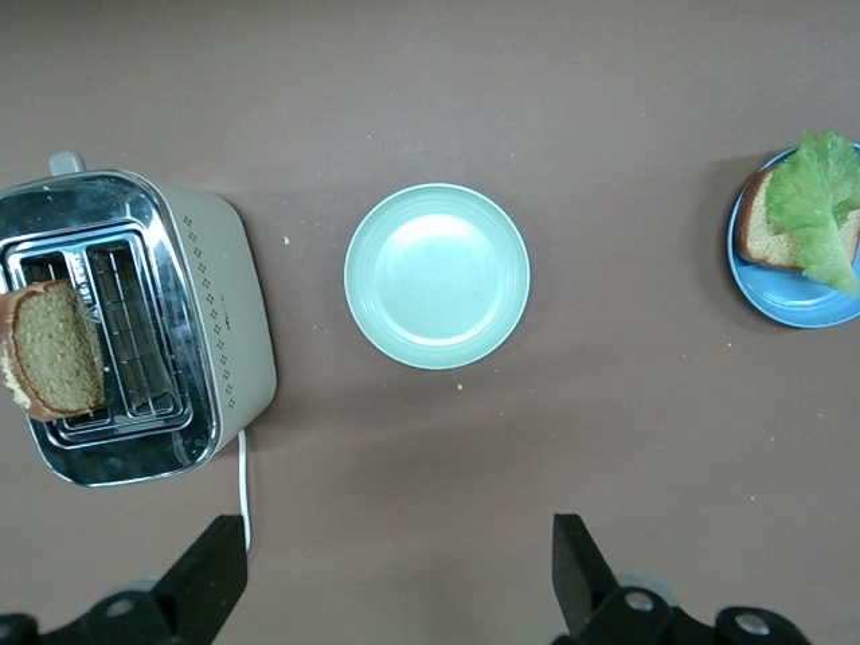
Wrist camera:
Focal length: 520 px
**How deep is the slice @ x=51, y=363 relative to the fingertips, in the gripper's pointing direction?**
Approximately 0.225 m.

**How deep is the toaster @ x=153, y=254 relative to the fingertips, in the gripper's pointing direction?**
Approximately 0.242 m.

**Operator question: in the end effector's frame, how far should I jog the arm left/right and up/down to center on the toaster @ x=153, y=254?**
Left: 0.205 m, then up: 0.098 m.

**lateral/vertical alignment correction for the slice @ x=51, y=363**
Left: 0.278 m, then up: 0.016 m.

